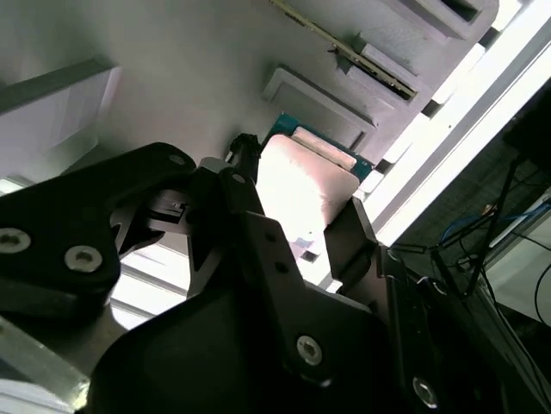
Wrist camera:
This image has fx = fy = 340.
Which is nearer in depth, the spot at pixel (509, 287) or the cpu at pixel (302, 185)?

The cpu at pixel (302, 185)

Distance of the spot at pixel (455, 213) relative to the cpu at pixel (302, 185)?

1228 mm

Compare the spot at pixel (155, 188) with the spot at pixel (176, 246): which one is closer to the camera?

The spot at pixel (155, 188)

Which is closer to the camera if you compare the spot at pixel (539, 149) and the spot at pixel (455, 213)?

The spot at pixel (539, 149)

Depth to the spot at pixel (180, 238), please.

234 mm

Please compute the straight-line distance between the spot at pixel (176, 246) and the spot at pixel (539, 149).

1191 mm

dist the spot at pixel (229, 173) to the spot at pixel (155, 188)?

26 mm

